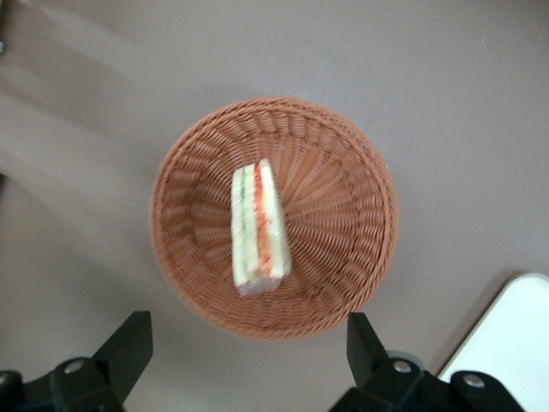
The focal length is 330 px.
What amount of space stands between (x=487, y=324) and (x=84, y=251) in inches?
22.39

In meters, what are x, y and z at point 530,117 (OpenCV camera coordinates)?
(0.311, -0.114, 0.405)

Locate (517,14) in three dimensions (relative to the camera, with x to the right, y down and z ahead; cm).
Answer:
(27.9, -22.7, 38.5)

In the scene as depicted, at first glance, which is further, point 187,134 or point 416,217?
point 416,217

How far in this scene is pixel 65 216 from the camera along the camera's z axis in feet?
1.502

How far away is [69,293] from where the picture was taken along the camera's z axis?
0.479 m

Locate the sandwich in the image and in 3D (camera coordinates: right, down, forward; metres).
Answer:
(256,225), at (-0.022, 0.016, 0.350)

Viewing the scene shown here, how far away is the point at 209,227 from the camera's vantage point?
1.435 ft

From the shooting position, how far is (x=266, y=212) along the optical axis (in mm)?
357

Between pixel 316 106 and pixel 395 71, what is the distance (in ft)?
0.404

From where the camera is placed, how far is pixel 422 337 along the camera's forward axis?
466mm

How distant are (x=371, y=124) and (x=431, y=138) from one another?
78 mm

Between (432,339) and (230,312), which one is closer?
(230,312)

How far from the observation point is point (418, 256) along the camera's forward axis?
0.445 meters

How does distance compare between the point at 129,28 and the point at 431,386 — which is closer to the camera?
the point at 431,386

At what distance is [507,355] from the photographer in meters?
0.461

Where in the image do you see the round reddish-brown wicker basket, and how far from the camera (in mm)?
(343, 190), 417 mm

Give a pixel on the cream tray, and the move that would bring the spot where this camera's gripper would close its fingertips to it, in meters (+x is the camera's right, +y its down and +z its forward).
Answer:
(515,344), offset (0.341, 0.133, 0.293)

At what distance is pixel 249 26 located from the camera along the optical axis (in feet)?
1.318

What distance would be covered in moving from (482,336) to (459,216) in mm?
173
